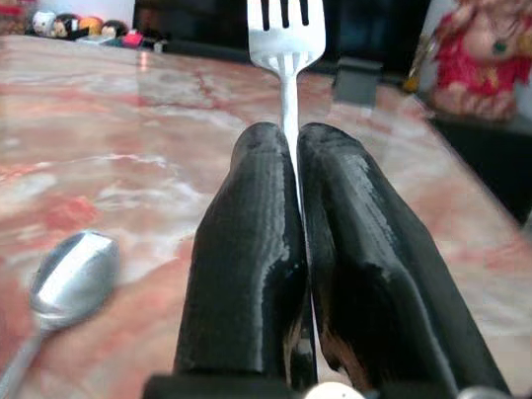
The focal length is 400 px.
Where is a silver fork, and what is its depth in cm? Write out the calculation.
Pixel: (283, 50)
Edges: (250, 52), (324, 49)
Span in the image = sqrt((324 - 250)^2 + (52 - 49)^2) = 74 px
Real span ≈ 2.2 cm
Depth = focal length * real span / span in the image = 400 * 2.2 / 74 = 11.9 cm
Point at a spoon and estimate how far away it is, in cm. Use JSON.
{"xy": [75, 279], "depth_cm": 19.5}
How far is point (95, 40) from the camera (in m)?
1.464
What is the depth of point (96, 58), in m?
0.763
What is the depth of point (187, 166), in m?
0.368
